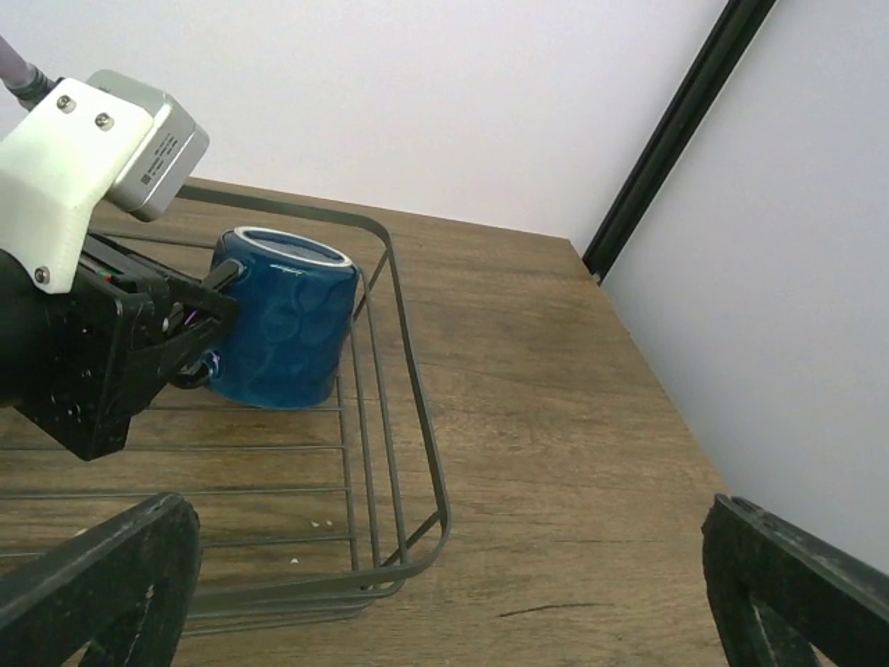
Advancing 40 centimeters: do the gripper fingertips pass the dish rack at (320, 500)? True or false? True
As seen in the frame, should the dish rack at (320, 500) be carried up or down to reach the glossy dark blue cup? Up
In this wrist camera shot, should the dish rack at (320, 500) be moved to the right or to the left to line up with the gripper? Right
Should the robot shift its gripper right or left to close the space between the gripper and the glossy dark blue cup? Left
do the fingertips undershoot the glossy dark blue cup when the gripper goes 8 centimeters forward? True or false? True
